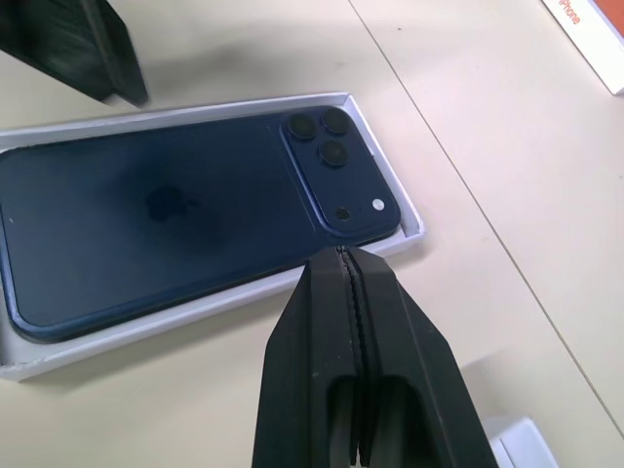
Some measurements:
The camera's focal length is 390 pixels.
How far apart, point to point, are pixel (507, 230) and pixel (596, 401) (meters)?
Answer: 0.098
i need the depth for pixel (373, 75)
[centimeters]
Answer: 24.8
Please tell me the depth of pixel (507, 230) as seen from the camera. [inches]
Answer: 8.9
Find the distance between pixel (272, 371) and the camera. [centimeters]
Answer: 6.3
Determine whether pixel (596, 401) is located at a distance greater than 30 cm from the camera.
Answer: No.
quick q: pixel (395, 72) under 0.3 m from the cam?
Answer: Yes.
